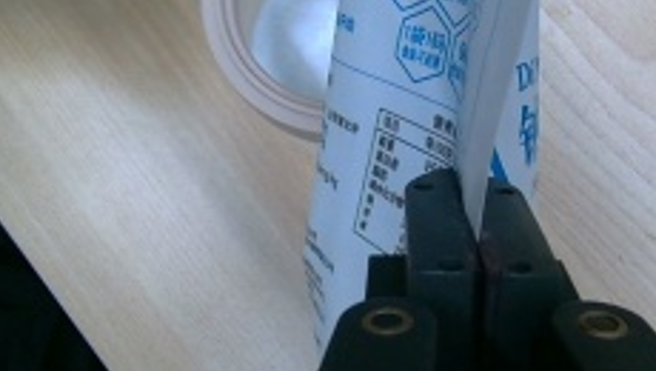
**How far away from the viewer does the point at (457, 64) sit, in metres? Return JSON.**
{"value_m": 0.122}

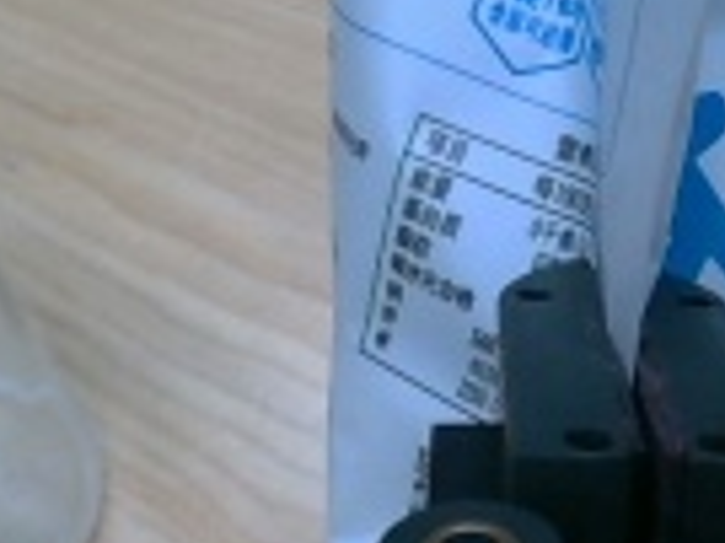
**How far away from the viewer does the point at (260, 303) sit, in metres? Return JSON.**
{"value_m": 0.287}

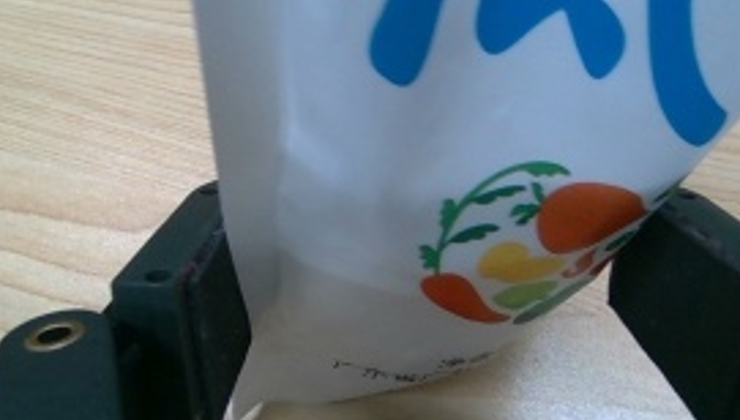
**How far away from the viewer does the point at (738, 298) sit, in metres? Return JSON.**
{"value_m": 0.071}

